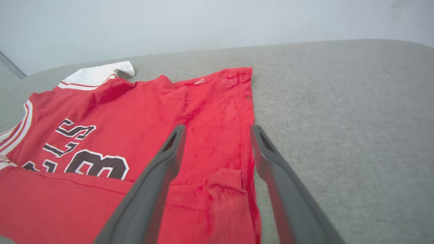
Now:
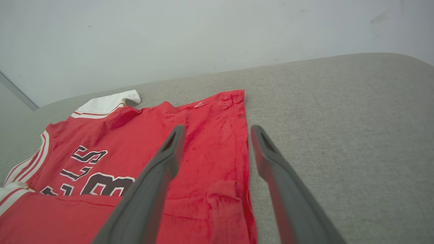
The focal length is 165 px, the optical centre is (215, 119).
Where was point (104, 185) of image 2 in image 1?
[91, 164]
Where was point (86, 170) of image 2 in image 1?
[71, 146]
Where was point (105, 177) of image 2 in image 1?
[93, 155]
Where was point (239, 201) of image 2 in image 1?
[245, 194]
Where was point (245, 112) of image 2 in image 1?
[251, 92]
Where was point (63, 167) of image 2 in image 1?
[46, 141]
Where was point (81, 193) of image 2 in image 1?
[65, 171]
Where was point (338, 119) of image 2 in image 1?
[354, 108]
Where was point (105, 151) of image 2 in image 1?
[93, 126]
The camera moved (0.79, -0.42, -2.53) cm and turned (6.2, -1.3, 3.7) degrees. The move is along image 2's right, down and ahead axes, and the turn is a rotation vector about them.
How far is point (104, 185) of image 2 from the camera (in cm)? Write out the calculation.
Same point in image 1: (91, 164)
Lens distortion: small
Without the rotation = (91, 164) rotated by (-6.2, 1.3, -3.7) degrees = (96, 191)
Parallax in x = 96 − 104 = -8 px, too small to triangulate
Estimated depth ≈ 21.1 cm
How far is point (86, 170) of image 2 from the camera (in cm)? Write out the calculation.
Same point in image 1: (71, 146)
Lens distortion: too large to triangulate
Estimated depth ≈ 23.9 cm
